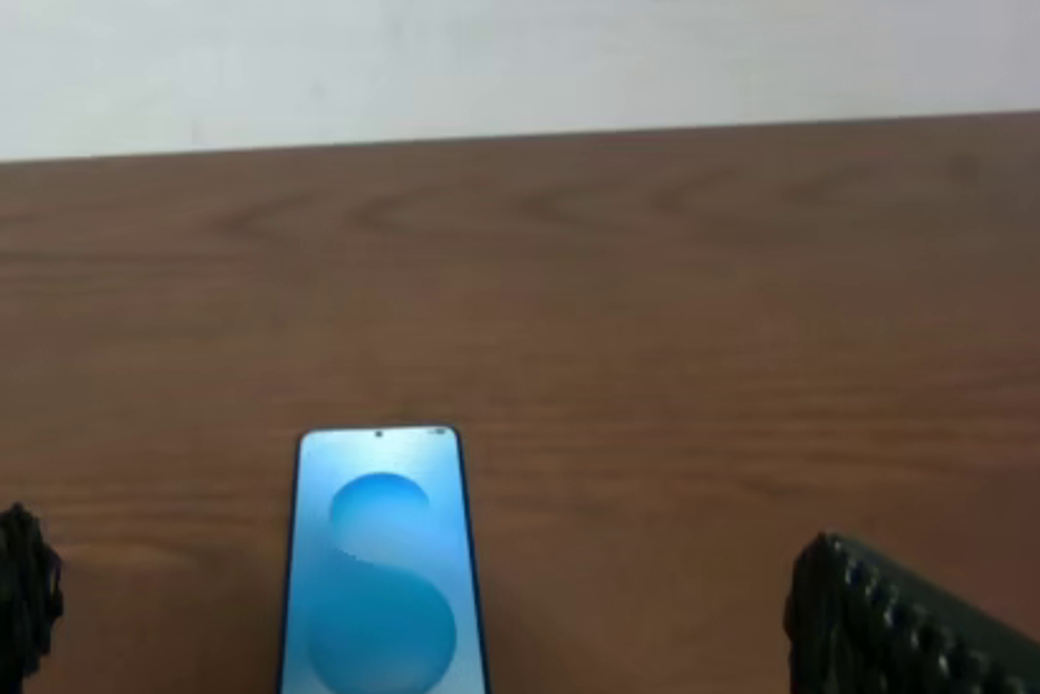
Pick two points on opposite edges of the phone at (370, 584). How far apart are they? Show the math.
Real size ≈ 7.2 cm
Endpoints: (289, 584), (475, 584)
Apparent size = 475 - 289 = 186 px
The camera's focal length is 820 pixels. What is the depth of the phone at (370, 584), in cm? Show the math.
Depth = focal length × real size / apparent size = 820 × 7.2 / 186 = 31.7 cm
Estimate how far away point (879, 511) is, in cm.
35.8
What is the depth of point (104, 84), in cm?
56.0
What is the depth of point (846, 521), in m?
0.35
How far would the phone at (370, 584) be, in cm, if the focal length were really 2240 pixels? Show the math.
Depth = focal length × real size / apparent size = 2240 × 7.2 / 186 = 86.7 cm
